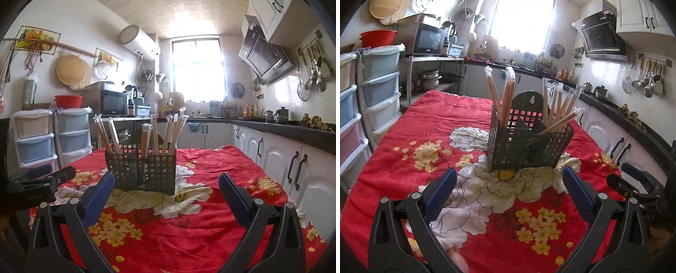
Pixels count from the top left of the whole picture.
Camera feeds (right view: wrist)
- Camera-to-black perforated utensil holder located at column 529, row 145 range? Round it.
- 25 cm
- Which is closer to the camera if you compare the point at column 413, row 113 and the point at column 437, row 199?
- The point at column 437, row 199
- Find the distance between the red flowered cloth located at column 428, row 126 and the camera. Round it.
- 33 cm
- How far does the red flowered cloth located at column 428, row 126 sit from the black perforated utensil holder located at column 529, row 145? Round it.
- 29 cm
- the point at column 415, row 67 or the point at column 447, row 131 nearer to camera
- The point at column 447, row 131
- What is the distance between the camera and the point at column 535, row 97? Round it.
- 27 cm
